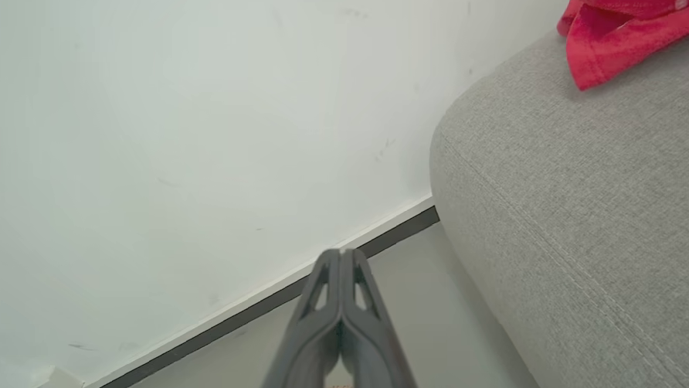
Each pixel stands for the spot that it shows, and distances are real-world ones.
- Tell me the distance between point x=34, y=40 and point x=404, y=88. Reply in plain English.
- distance from point x=34, y=40 to point x=404, y=88 is roughly 22.4 in
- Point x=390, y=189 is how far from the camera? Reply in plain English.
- Point x=390, y=189 lies at roughly 30.1 in from the camera.
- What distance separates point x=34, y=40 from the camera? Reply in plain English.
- The camera's distance to point x=34, y=40 comes out to 22.3 in.
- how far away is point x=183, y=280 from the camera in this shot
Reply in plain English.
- The image puts point x=183, y=280 at a depth of 31.7 in.
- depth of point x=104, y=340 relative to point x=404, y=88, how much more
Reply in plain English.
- Depth-wise, point x=104, y=340 exceeds point x=404, y=88 by 7.6 in.
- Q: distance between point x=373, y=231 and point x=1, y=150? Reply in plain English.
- The 3D distance between point x=373, y=231 and point x=1, y=150 comes to 26.6 in.
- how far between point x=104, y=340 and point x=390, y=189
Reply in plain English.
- Point x=104, y=340 and point x=390, y=189 are 29.9 in apart.
